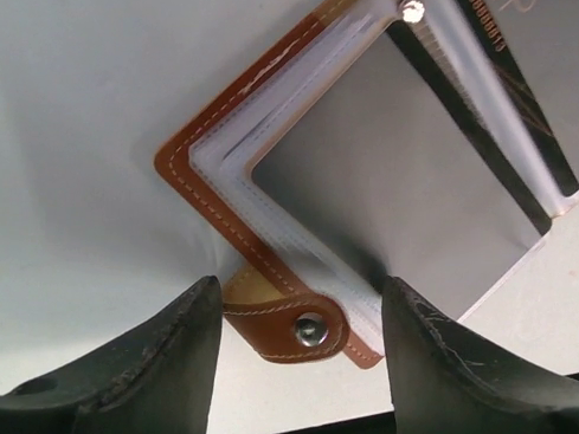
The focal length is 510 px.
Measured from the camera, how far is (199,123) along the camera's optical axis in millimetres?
133

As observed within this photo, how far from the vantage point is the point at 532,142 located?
0.489 ft

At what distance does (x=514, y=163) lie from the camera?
149 millimetres

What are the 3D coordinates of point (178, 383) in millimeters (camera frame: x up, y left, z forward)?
(-31, 20, 93)

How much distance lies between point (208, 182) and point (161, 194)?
17 millimetres

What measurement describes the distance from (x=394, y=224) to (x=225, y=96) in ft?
0.188

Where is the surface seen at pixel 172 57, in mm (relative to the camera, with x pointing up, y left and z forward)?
(40, 30, 130)

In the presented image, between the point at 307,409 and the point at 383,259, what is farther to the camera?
the point at 307,409

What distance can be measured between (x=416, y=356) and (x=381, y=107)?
65 mm

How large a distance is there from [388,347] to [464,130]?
63mm

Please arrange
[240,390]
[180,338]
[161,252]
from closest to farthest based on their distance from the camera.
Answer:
1. [180,338]
2. [161,252]
3. [240,390]

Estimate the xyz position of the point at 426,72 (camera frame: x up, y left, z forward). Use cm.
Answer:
(3.7, -3.6, 13.1)

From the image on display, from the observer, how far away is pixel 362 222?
13.9 cm

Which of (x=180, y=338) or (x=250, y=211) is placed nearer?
(x=180, y=338)

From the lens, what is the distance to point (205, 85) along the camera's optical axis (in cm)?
13.4

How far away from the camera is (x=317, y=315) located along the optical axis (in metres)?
0.141

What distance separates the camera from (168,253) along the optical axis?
0.488 ft

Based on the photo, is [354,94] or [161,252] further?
[161,252]

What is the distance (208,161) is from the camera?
0.428 ft

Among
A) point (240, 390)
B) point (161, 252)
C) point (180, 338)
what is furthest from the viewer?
point (240, 390)

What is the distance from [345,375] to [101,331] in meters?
0.084

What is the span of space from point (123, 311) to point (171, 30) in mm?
81

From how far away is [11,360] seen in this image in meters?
0.150
